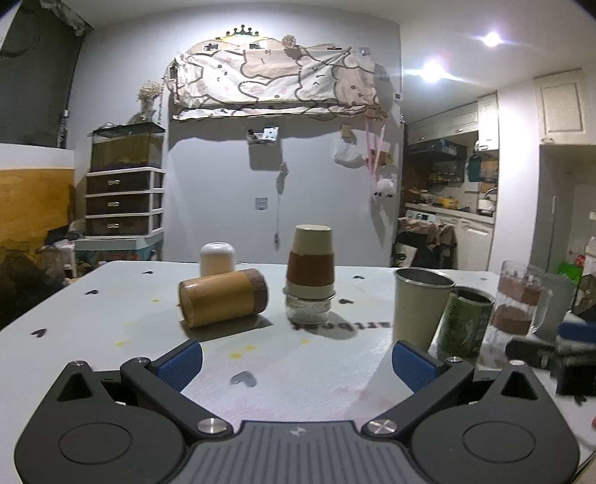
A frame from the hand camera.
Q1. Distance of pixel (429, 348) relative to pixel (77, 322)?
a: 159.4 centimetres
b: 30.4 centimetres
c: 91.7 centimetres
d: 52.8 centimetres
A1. d

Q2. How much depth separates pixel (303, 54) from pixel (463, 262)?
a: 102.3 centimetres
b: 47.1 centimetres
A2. a

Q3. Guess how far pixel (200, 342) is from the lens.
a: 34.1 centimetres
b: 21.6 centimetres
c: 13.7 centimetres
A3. a

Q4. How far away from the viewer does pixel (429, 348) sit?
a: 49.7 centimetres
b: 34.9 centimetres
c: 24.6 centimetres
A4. b

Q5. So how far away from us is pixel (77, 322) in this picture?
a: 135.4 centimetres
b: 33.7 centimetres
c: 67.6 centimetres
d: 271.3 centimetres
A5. b

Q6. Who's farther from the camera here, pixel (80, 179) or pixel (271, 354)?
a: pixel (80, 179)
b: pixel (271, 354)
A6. a

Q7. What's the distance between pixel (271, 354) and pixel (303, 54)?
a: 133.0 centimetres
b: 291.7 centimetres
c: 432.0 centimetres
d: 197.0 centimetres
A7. a

